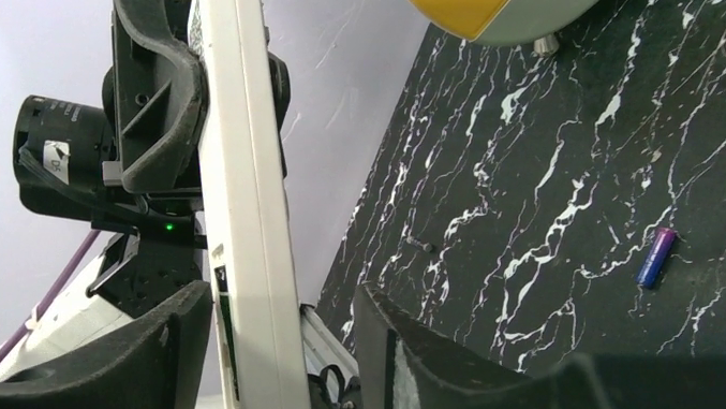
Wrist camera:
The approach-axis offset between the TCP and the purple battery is 12 cm.
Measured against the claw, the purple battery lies right.
